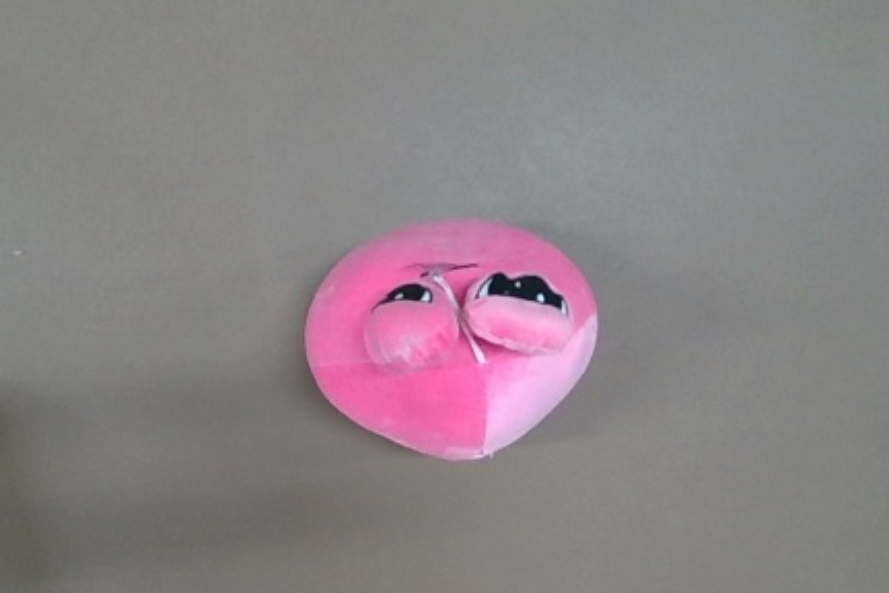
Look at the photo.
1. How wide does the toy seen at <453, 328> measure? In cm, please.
about 16.3 centimeters
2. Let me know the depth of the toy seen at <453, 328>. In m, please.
about 0.403 meters
